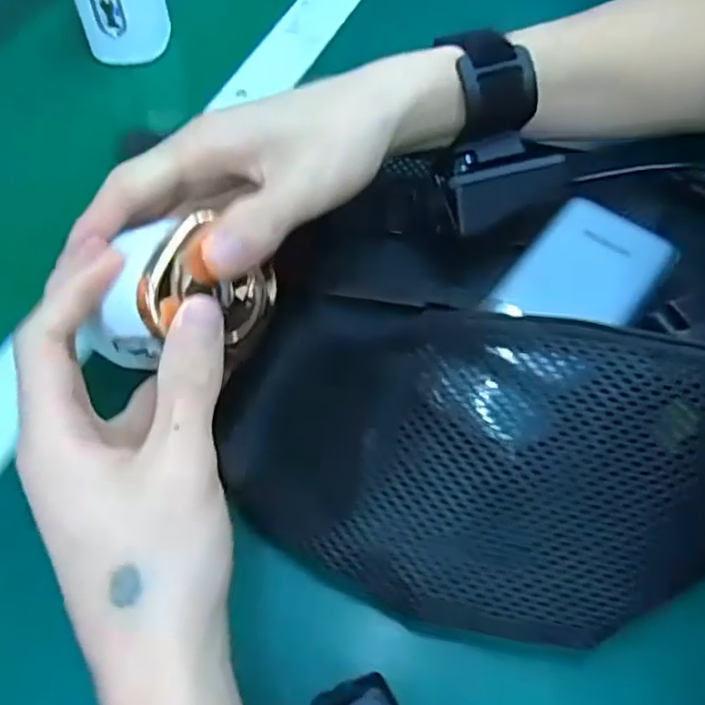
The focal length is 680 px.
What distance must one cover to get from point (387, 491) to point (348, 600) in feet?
0.150

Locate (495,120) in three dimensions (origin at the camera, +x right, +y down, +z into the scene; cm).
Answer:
(6.5, -10.9, 32.0)

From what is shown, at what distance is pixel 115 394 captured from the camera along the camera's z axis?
0.945 feet

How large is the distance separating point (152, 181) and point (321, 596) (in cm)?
18.2

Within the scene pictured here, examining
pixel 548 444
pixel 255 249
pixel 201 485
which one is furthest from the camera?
pixel 548 444

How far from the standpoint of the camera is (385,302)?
0.337 metres

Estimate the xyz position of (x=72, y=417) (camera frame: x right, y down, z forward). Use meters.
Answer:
(-0.096, 0.022, 0.224)

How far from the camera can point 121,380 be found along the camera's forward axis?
289 mm

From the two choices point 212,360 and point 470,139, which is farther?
point 470,139

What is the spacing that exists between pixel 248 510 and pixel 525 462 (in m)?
0.114

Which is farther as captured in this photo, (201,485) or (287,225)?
(287,225)

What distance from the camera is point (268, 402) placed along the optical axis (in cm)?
31.6

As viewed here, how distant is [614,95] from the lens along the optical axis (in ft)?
1.090

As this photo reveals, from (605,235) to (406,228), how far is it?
0.096m

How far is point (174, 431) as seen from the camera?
21.8cm

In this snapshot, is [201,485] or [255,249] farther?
[255,249]

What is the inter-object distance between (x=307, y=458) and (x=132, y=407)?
7.9 cm

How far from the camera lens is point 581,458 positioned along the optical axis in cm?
28.2

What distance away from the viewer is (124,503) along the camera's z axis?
21.1 cm

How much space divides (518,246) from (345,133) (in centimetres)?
12.6

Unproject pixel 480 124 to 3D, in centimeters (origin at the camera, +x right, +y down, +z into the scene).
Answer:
(5.9, -10.7, 32.0)

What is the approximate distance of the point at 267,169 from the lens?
268mm

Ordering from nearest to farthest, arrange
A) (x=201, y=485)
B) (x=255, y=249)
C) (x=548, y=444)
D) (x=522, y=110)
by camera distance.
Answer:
(x=201, y=485), (x=255, y=249), (x=548, y=444), (x=522, y=110)
